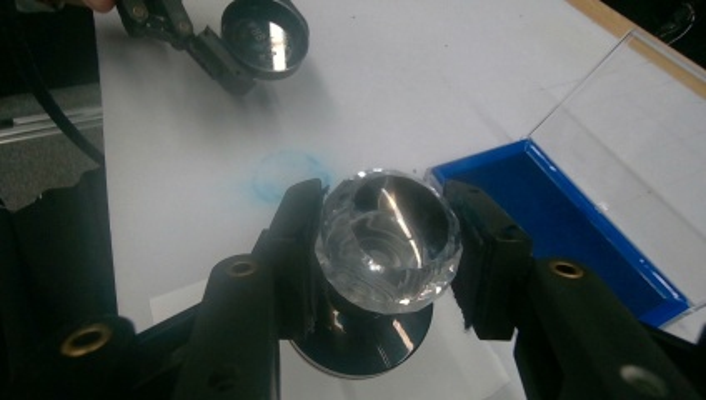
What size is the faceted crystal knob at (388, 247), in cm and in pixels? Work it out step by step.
Actual size ≈ 3.6 cm
Endpoints: (376, 312), (403, 173)
Apparent size = √((403 - 376)² + (312 - 173)²) = 142 px
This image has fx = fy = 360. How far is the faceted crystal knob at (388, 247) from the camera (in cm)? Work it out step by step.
Depth = focal length × actual size / apparent size = 360 × 3.6 / 142 = 9.1 cm
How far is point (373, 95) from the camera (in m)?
0.29
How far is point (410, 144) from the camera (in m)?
0.26
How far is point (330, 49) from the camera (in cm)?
32.1
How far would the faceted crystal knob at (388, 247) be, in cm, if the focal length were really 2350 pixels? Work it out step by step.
Depth = focal length × actual size / apparent size = 2350 × 3.6 / 142 = 59.6 cm
